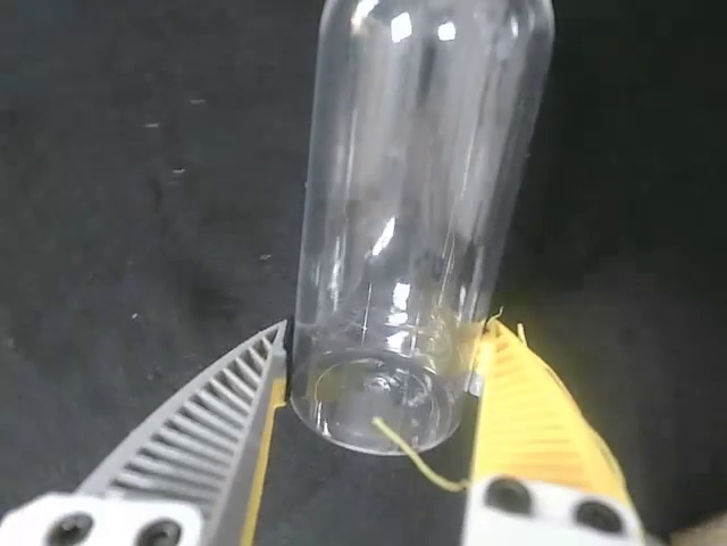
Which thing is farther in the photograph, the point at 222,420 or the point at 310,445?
the point at 310,445

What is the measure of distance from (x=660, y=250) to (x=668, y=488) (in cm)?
6.8

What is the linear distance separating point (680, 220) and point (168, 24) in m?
0.135

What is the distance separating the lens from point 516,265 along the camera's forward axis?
0.134 metres

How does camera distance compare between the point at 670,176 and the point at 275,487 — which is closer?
the point at 670,176

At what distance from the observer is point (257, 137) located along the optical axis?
0.138m

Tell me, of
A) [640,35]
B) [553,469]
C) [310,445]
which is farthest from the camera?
[310,445]

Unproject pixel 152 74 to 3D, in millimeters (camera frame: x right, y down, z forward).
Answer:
(-53, -51, 138)

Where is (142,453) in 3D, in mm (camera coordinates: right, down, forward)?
(-36, 32, 89)

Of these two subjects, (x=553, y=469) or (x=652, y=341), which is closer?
(x=553, y=469)

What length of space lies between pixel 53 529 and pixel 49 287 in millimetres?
113

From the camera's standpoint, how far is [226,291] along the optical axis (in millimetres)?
152

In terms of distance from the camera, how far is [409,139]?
0.101 m

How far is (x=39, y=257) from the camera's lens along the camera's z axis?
0.530ft

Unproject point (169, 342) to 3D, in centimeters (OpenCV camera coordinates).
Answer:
(-5.6, 2.4, 16.1)

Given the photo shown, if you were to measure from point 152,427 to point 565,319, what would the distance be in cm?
10.2

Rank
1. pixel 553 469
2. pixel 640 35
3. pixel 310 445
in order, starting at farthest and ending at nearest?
pixel 310 445, pixel 640 35, pixel 553 469

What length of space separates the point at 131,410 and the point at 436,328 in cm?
11.4

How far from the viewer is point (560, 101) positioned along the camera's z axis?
0.397 feet

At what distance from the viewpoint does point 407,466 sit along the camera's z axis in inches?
6.16

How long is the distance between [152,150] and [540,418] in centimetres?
11.9

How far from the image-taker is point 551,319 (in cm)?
13.6

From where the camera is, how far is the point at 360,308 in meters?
0.112
